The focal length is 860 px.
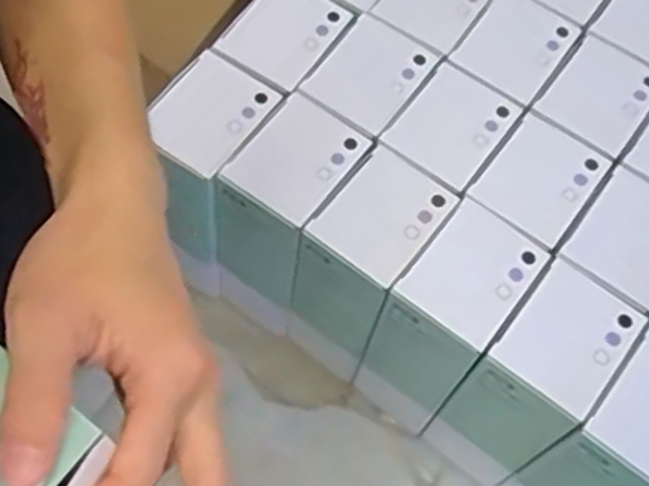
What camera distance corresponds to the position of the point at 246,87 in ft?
1.824

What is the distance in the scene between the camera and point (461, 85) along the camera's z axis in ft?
1.873

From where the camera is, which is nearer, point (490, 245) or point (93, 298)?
point (93, 298)

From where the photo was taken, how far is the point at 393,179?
0.534 metres

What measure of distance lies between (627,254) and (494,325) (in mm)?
95

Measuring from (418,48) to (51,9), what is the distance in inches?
11.23

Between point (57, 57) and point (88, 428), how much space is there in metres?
0.157

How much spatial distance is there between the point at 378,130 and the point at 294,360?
210mm

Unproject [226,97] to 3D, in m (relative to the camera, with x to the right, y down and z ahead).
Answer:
(-0.063, -0.094, 0.553)

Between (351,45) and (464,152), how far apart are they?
0.108 m

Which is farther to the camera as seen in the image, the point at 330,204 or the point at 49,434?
the point at 330,204

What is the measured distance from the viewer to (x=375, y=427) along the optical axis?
656mm

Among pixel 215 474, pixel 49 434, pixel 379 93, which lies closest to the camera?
pixel 49 434

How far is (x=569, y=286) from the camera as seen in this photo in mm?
505

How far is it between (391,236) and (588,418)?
5.86 inches

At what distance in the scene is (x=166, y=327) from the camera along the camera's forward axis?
0.999 ft

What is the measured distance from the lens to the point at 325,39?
0.581 meters

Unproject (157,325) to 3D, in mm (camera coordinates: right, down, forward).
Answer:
(-59, 29, 303)

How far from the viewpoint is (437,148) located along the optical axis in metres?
0.545

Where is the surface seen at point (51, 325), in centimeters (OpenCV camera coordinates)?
(-9.3, 2.8, 29.2)

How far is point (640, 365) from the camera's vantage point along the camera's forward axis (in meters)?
0.488

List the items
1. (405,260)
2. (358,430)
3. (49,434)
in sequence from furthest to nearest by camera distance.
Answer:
(358,430) > (405,260) > (49,434)

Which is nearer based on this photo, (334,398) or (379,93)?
(379,93)
